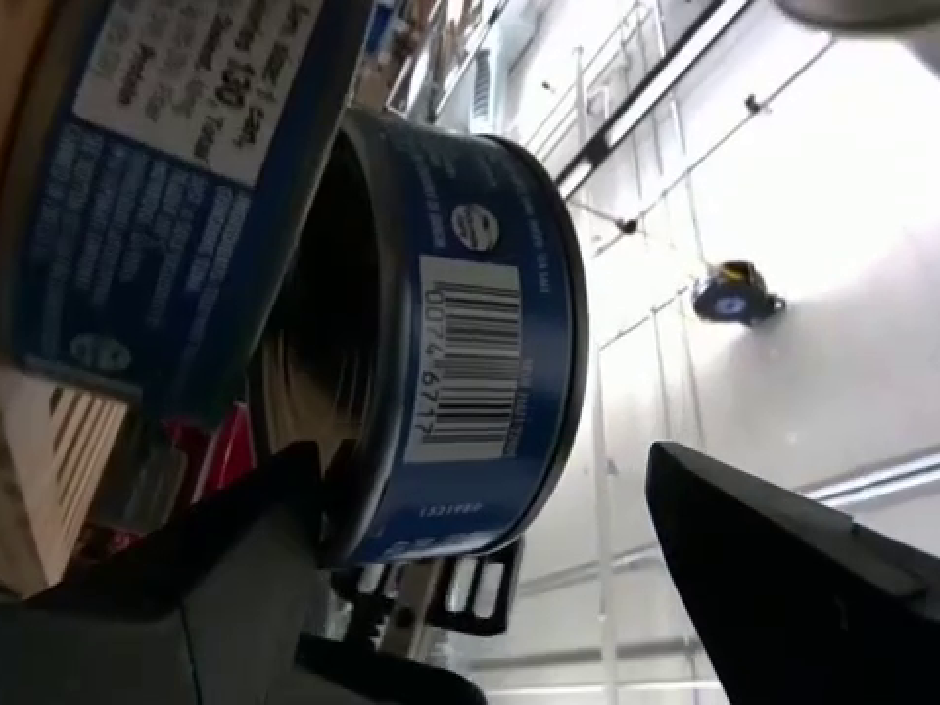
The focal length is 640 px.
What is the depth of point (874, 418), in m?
2.225
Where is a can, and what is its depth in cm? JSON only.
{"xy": [187, 91], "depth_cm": 8.1}
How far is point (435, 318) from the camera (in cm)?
9.9
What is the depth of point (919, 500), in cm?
201.4
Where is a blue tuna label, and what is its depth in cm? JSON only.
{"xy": [484, 232], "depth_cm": 10.5}
